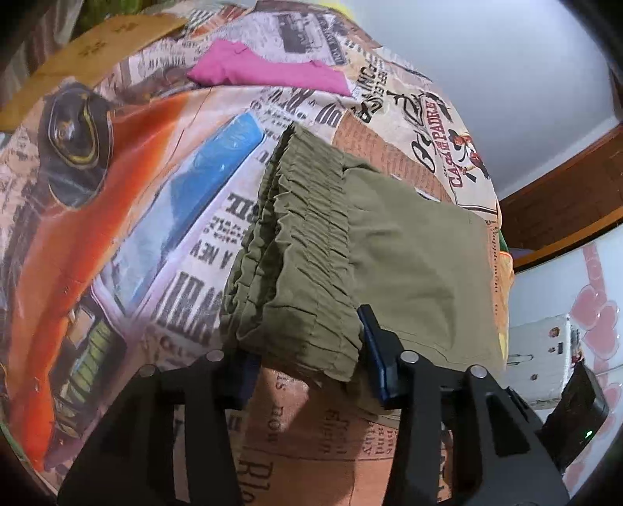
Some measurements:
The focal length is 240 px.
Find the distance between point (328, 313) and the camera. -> Estimated at 9.2 cm.
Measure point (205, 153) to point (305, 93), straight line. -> ~17.4 cm
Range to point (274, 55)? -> It's about 36.6 cm away.
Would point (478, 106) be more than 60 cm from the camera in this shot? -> yes
